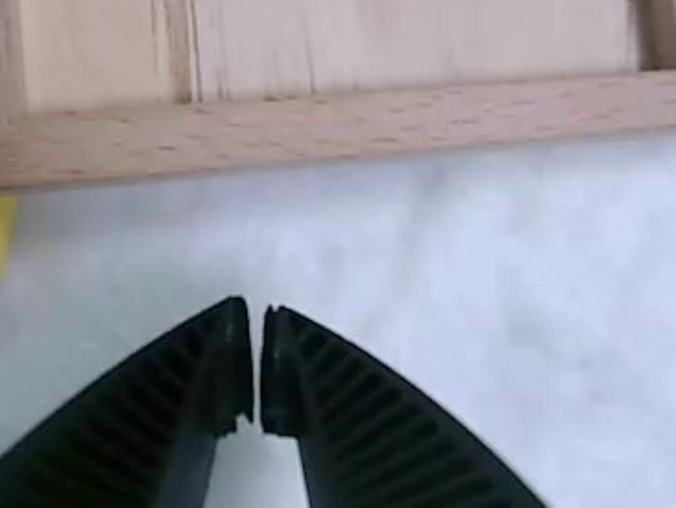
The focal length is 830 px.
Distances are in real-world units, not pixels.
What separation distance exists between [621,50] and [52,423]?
0.109m

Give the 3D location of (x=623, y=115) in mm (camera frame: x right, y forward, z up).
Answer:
(47, 137, 23)

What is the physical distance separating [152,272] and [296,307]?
0.025m

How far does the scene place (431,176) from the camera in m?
0.142

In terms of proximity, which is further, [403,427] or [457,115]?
[457,115]

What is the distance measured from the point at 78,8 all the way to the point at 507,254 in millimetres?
83

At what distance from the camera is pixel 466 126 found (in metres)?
0.135

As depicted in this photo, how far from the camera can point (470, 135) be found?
0.134 m

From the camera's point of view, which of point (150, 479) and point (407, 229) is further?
point (407, 229)

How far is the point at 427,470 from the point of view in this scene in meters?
0.097

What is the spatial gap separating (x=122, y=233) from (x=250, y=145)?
2.6 cm

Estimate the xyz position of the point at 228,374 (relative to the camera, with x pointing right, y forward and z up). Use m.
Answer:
(-0.016, 0.120, -0.017)

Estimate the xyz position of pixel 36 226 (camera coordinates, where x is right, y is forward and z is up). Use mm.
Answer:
(-50, 135, 5)

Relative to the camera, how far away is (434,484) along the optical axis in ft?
0.310

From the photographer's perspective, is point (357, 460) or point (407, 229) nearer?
point (357, 460)

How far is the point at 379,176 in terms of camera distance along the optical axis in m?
0.141

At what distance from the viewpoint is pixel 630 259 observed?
0.470 feet

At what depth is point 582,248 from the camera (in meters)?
0.143

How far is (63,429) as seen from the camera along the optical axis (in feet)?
0.331

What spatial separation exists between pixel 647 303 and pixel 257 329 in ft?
0.215

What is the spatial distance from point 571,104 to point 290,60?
0.047m
